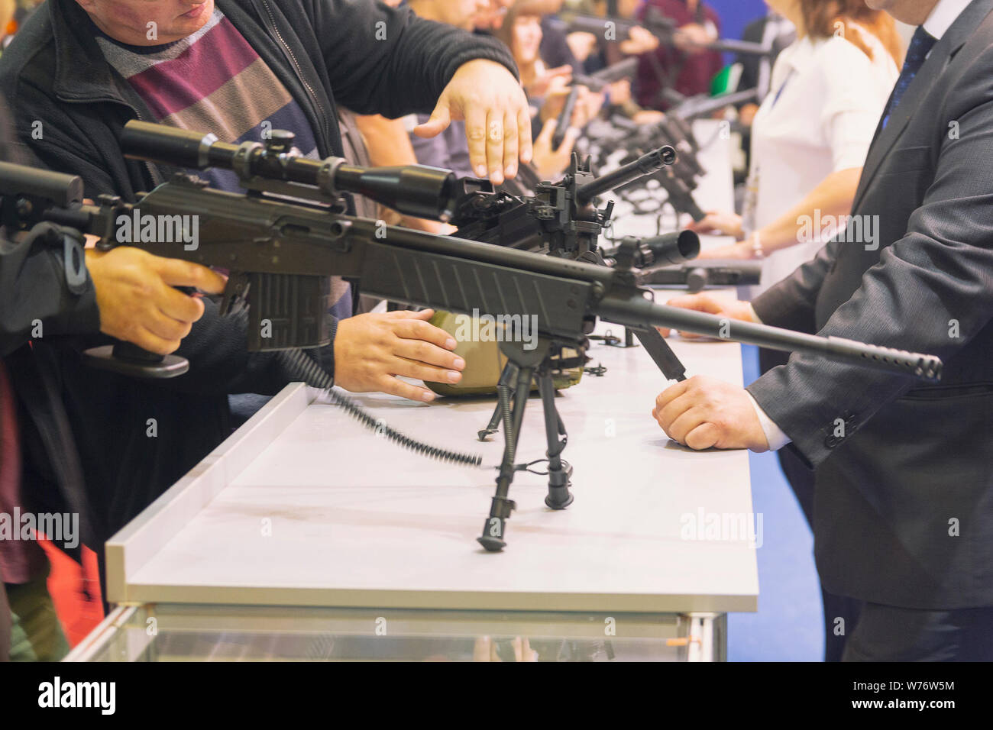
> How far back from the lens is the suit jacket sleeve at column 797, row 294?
~211.7 cm.
